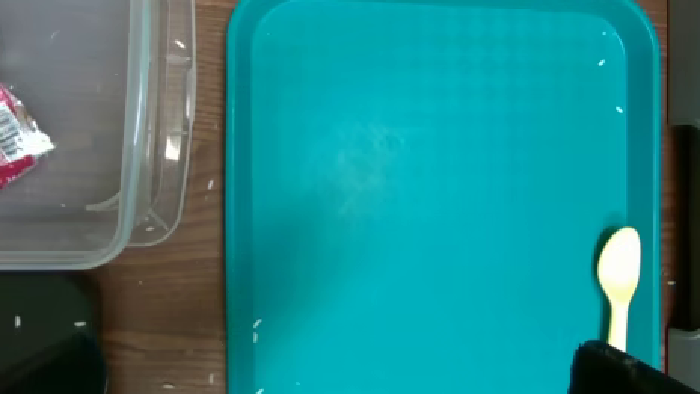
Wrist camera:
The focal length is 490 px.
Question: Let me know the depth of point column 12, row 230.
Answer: Relative to the camera, point column 12, row 230 sits at a depth of 11.4 inches.

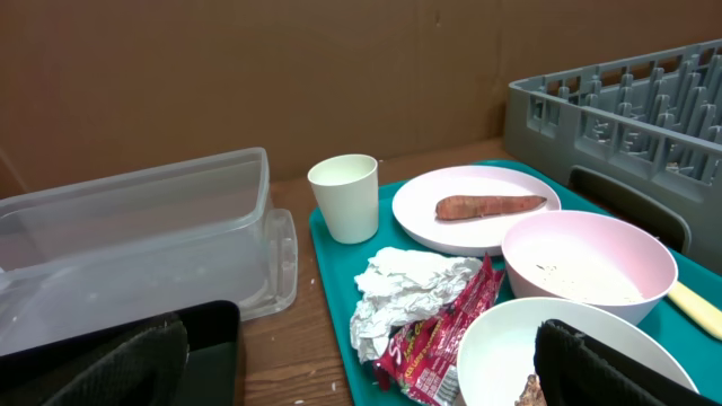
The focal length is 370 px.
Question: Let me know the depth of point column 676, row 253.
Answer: Relative to the camera, point column 676, row 253 sits at a depth of 12.5 inches.

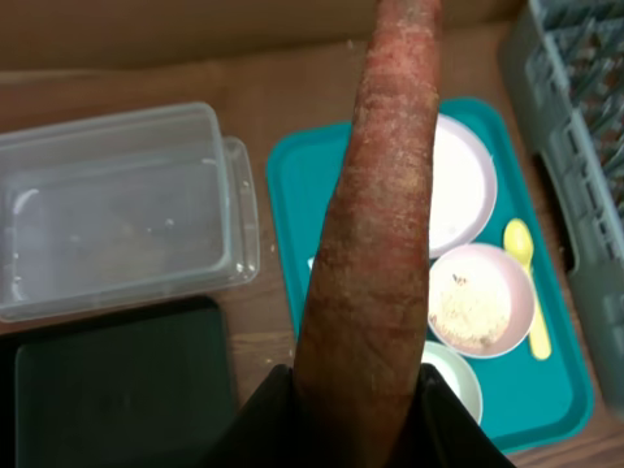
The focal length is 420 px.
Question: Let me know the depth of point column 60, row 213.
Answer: Relative to the camera, point column 60, row 213 sits at a depth of 22.0 inches.

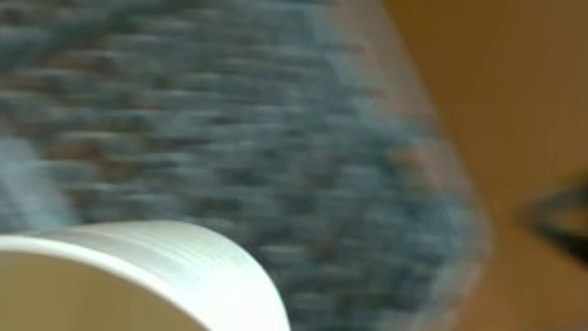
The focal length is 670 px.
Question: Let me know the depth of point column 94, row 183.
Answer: Relative to the camera, point column 94, row 183 sits at a depth of 19.5 inches.

